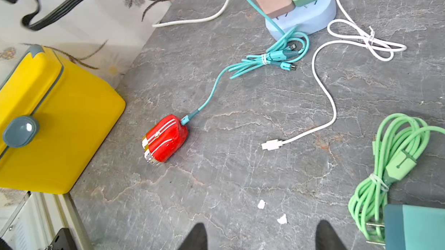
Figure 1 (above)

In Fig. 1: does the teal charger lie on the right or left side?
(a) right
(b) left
a
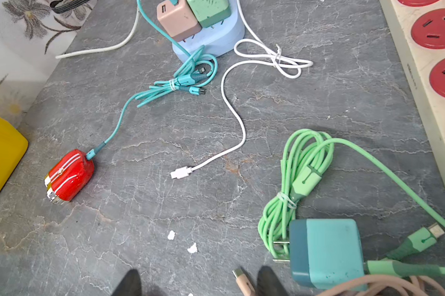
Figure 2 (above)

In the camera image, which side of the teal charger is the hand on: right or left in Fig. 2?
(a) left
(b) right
a
